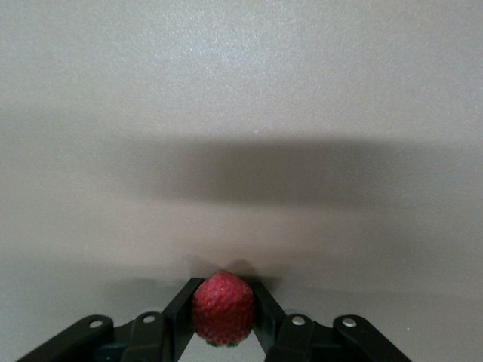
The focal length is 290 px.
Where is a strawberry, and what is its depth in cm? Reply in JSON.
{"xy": [222, 305], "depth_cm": 12.2}
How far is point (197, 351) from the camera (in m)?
0.119
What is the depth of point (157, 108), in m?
0.129
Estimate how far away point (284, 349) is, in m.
0.092
